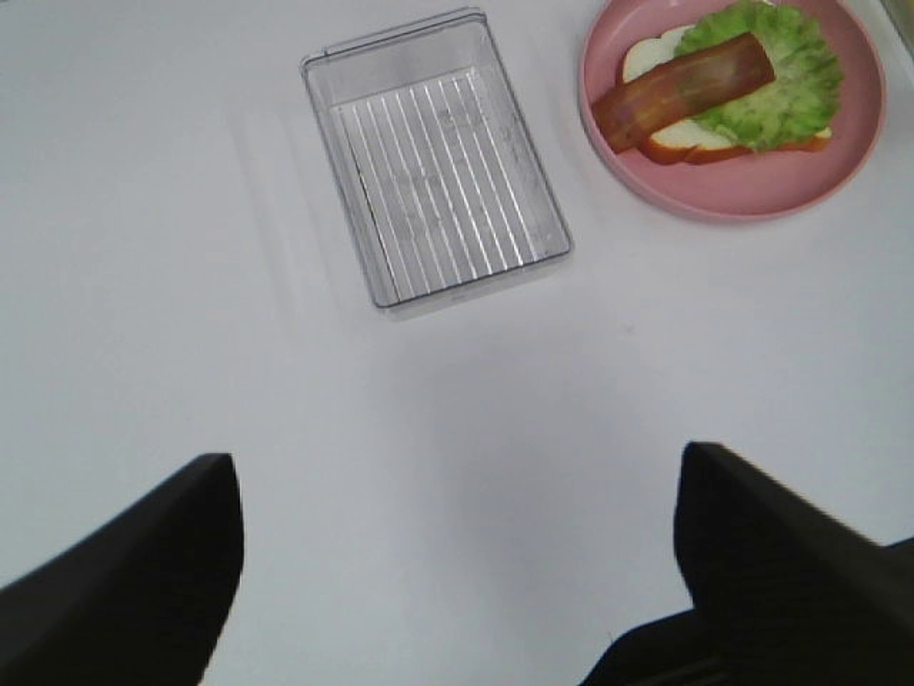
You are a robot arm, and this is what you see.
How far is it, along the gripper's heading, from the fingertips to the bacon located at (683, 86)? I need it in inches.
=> Approx. 16.0 in
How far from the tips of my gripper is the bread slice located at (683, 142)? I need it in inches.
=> Approx. 16.7 in
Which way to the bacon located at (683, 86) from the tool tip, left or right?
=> Right
